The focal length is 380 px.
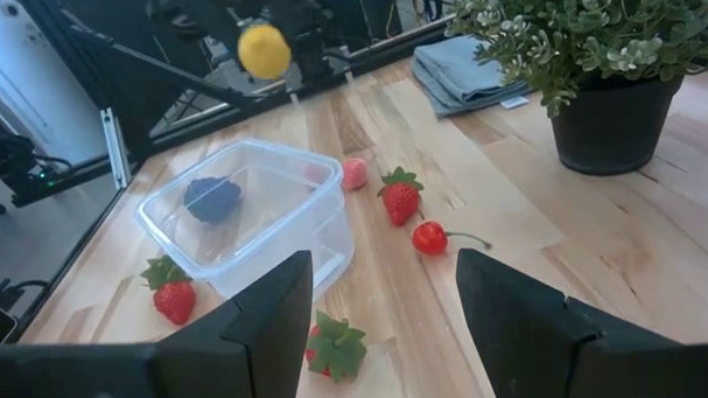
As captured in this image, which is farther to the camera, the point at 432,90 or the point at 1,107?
the point at 1,107

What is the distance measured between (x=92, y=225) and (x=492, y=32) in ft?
1.850

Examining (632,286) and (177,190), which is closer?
(632,286)

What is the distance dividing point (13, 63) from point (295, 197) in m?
4.438

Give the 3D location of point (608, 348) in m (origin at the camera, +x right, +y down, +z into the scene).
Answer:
(0.037, 0.022, 0.054)

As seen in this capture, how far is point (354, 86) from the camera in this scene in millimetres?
652

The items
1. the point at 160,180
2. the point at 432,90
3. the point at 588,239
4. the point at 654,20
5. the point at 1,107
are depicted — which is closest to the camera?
the point at 654,20

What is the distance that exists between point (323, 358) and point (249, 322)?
0.537 ft

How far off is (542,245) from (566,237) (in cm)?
1.7

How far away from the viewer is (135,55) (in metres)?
0.628

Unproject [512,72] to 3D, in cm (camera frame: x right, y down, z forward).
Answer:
(9.4, -7.5, 22.6)

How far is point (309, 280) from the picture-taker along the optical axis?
9.5 centimetres

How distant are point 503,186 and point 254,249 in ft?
0.702

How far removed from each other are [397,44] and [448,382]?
0.668 m

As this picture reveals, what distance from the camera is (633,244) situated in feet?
0.773

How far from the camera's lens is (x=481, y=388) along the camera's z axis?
19.7cm

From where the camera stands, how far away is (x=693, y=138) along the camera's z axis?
0.963 feet

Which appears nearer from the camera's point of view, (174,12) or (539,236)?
(539,236)

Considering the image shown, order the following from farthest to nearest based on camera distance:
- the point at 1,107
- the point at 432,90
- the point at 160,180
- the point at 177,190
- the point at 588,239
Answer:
the point at 1,107 > the point at 160,180 > the point at 432,90 > the point at 177,190 > the point at 588,239

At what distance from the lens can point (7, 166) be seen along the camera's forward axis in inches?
27.26

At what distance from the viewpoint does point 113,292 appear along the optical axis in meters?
0.379

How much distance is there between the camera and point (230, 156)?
35.9cm

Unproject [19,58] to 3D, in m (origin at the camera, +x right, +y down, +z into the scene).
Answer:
(-3.033, -1.268, 3.374)
